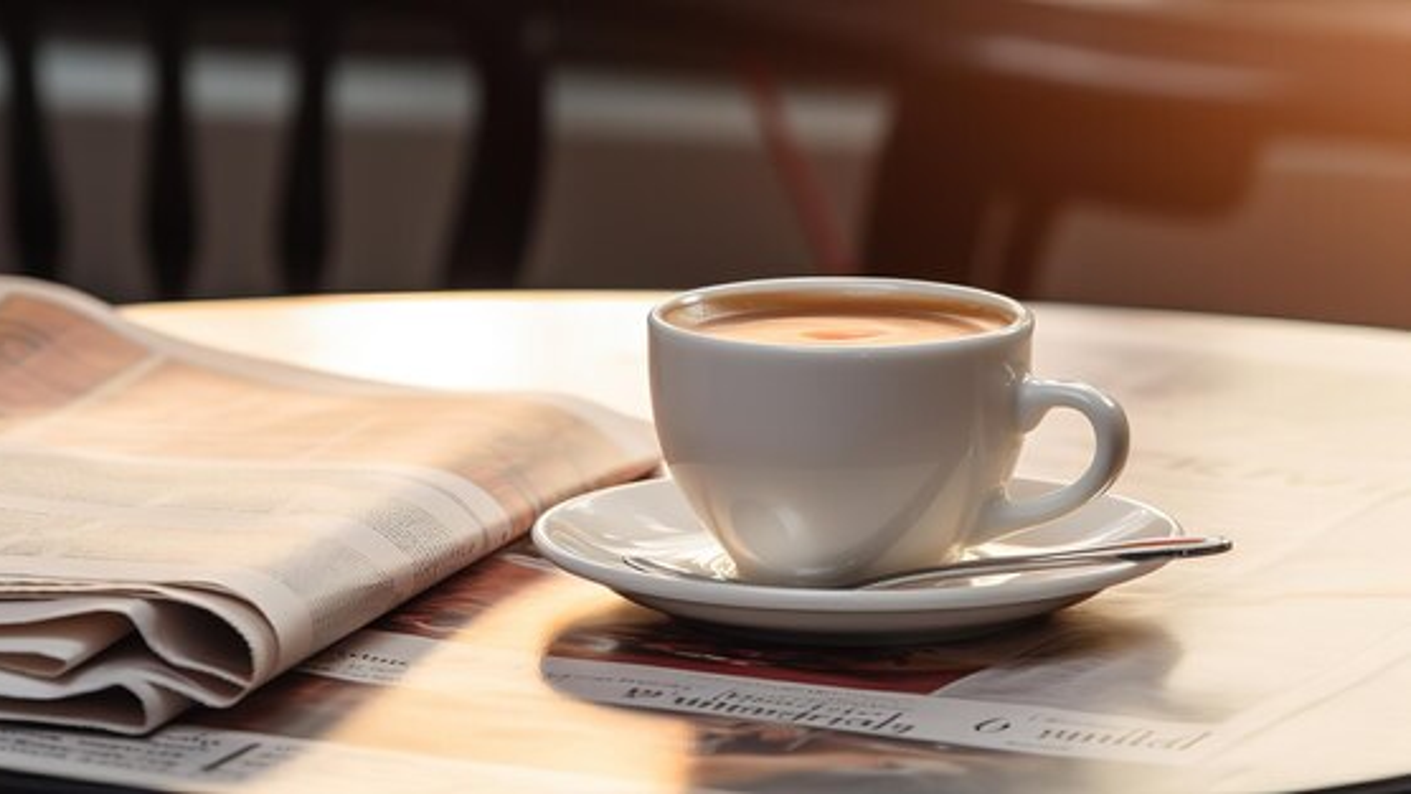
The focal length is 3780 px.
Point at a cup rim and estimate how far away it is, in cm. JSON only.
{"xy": [848, 282], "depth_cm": 93.4}
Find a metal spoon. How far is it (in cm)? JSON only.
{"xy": [988, 566], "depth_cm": 87.7}
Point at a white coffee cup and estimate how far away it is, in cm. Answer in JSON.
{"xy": [859, 422], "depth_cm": 86.6}
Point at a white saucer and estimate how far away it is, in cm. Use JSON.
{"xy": [833, 612], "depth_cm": 84.8}
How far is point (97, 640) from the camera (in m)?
0.820
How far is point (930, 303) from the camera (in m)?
0.924
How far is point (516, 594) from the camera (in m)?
0.921
